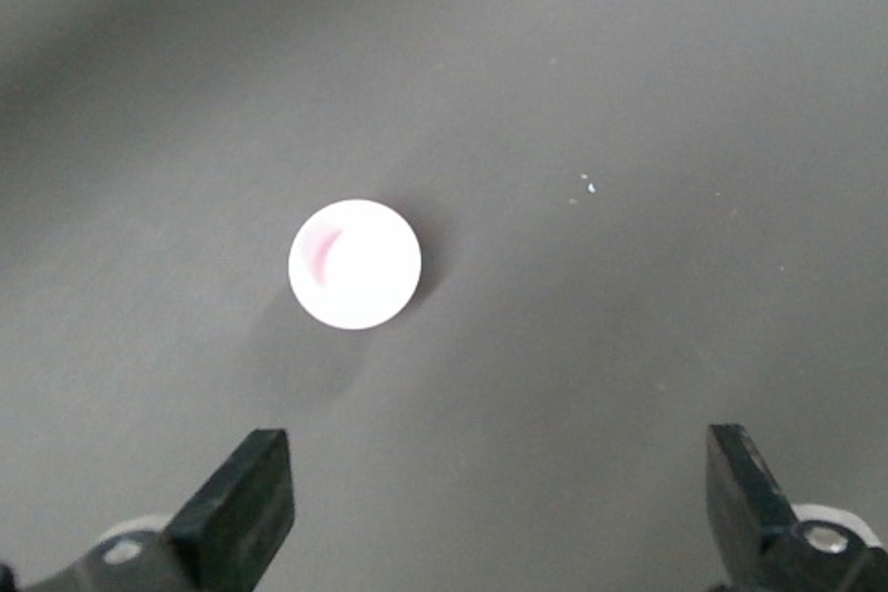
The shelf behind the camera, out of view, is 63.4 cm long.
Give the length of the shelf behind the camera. The shelf behind the camera is 63.4 cm long.
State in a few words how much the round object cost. Can't tell from the photo.
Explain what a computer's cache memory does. Cache memory stores frequently used data close to the processor so it can be accessed faster.
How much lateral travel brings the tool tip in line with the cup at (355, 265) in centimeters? left by 12.3
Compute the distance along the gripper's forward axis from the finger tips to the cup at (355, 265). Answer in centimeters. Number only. 33.3
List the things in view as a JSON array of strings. ["round white object", "two black gripper fingers", "grey surface", "small light specks"]
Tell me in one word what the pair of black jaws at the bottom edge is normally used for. Gripping
